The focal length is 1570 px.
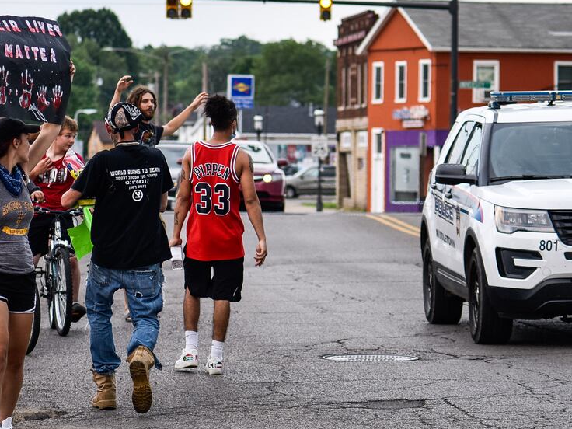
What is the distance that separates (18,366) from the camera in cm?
844

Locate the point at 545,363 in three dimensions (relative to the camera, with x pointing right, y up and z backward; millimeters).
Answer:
(1914, -1101, -11811)

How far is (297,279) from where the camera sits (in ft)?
66.4

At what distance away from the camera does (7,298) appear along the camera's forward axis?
8.17 meters

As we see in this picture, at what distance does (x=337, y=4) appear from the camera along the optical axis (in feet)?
123

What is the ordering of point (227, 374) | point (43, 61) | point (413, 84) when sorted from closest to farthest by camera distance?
point (43, 61), point (227, 374), point (413, 84)

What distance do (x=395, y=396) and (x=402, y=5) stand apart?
27018mm

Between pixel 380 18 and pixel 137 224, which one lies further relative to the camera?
pixel 380 18

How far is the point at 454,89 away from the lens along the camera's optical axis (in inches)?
1660

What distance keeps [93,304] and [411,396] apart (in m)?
2.16

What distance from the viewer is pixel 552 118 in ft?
45.2

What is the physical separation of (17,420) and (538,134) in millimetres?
5984

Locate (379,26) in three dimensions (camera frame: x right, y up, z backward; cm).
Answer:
(410, 827, -6916)

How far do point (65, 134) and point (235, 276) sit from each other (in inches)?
100

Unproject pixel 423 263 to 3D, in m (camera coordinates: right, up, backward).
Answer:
(1.35, -0.47, -15.50)

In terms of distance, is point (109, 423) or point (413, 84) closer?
point (109, 423)

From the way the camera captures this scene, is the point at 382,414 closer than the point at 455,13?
Yes

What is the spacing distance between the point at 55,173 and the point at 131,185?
4.10 meters

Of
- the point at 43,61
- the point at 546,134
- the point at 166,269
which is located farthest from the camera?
the point at 166,269

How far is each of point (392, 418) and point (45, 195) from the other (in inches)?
214

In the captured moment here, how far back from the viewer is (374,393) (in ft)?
34.6

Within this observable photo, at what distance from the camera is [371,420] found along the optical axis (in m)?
9.44

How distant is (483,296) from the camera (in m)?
12.8
